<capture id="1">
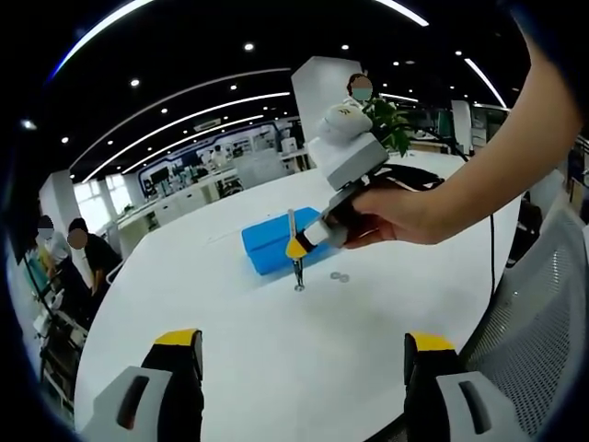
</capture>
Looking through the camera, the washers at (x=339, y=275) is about 304 millimeters away.
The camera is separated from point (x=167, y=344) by 69 millimeters.
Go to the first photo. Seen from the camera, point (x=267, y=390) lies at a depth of 161 millimeters.
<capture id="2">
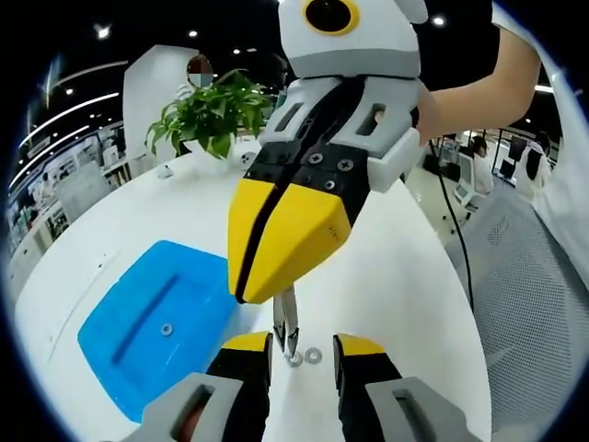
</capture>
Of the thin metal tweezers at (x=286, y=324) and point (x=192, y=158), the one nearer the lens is the thin metal tweezers at (x=286, y=324).
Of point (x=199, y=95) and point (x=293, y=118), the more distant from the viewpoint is point (x=199, y=95).
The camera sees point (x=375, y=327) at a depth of 172 millimeters.
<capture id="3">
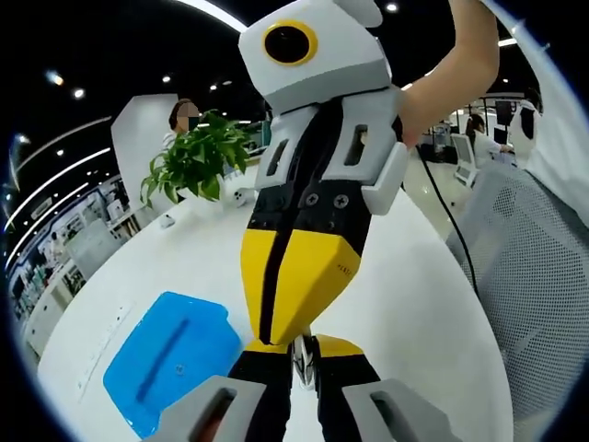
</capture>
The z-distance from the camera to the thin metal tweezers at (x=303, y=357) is 95 millimeters.
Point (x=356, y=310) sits 203 millimeters from the camera.
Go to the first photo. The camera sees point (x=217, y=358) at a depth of 202 millimeters.
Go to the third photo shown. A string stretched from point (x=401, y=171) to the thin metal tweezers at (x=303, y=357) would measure 107 millimeters.
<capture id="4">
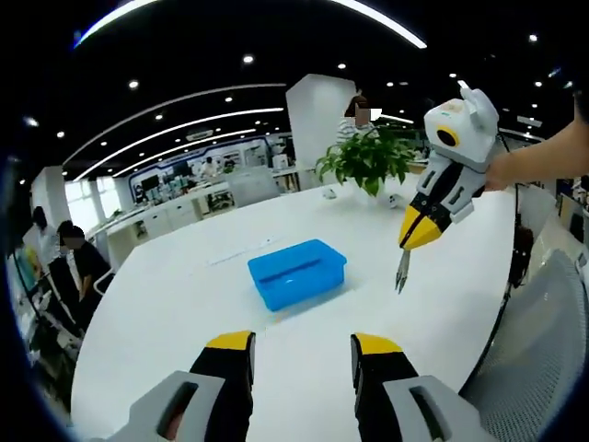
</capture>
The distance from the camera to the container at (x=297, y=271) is 420 millimeters.
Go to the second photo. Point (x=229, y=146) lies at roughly 456 millimeters from the camera.
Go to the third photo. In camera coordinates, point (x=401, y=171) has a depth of 69 millimeters.
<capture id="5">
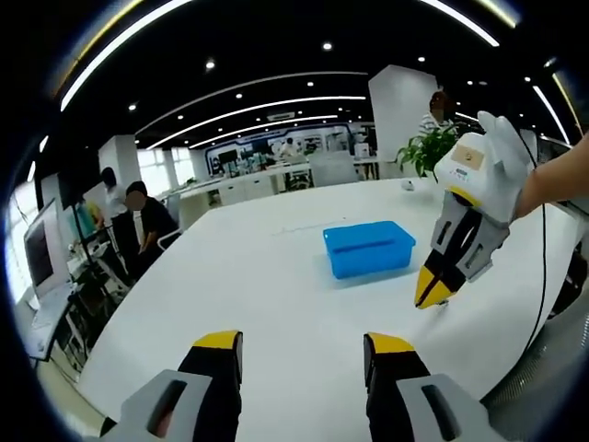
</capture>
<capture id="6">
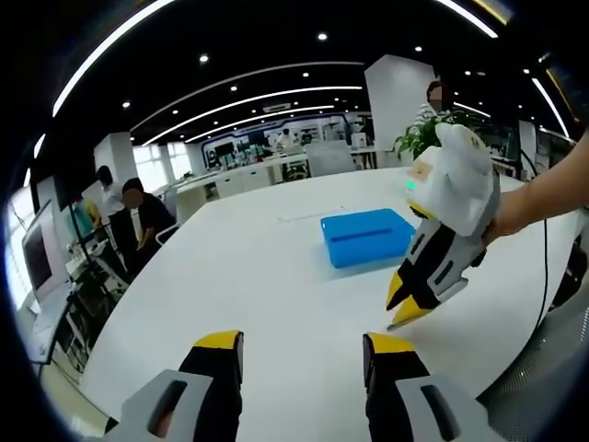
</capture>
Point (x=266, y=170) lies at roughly 2563 millimeters from the camera.
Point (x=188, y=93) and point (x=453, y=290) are 4300 millimeters apart.
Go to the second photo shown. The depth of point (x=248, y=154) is 567 millimeters.
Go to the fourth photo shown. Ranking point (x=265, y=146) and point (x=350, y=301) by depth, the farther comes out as point (x=265, y=146).
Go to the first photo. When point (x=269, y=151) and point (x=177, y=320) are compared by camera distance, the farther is point (x=269, y=151).
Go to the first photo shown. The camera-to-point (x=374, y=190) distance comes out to 171 millimeters.
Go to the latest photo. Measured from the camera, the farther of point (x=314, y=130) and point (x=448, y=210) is point (x=314, y=130).
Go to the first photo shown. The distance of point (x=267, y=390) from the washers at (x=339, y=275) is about 202 millimeters.
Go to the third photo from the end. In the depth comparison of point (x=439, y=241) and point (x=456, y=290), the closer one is point (x=456, y=290).
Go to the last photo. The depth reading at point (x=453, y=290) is 131 millimeters.
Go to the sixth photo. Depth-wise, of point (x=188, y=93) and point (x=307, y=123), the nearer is point (x=188, y=93).
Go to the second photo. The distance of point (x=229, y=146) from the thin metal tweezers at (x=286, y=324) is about 503 millimeters.
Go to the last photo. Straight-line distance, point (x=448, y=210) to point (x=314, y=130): 5217 millimeters.
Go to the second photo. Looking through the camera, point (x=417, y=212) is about 381 millimeters away.
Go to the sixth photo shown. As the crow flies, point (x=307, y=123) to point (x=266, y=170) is 2874 millimeters.
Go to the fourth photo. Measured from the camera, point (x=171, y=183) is 4042 millimeters away.
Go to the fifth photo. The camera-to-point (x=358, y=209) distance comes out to 680 millimeters.
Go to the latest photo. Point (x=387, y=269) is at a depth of 320 millimeters.
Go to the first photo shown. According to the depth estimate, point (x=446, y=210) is 132 millimeters from the camera.
